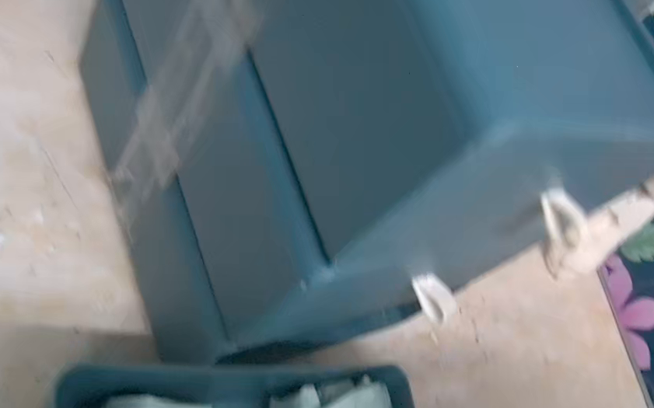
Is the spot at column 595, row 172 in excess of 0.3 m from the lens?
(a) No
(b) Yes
(a) No

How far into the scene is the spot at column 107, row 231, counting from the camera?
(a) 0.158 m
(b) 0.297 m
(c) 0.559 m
(b) 0.297 m

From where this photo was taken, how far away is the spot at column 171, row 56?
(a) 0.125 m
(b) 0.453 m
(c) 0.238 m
(c) 0.238 m

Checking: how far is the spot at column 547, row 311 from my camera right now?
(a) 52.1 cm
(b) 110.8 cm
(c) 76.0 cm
(a) 52.1 cm

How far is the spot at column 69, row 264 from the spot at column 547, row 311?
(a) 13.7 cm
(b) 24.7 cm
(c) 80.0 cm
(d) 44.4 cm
(d) 44.4 cm

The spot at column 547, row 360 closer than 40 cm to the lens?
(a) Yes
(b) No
(b) No

